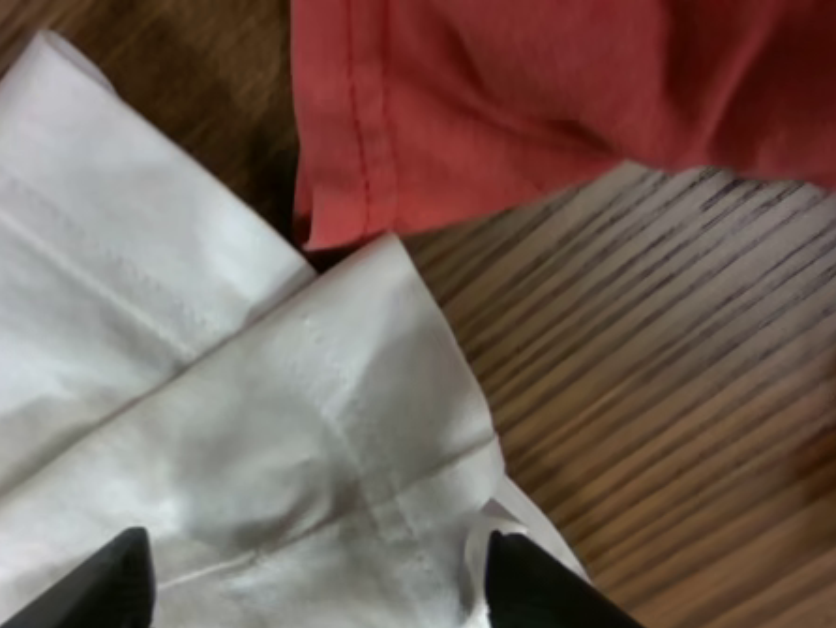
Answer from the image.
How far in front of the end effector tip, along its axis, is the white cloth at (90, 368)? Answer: That'd be 2.3 centimeters.
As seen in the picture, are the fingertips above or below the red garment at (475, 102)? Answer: In the picture, the fingertips are below the red garment at (475, 102).
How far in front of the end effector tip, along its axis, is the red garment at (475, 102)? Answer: That'd be 2.4 centimeters.
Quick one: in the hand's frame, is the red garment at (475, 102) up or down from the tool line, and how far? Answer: Go 6.5 centimeters up.
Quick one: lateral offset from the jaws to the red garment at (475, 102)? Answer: About 2.1 centimeters right.
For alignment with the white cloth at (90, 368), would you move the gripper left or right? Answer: Left.
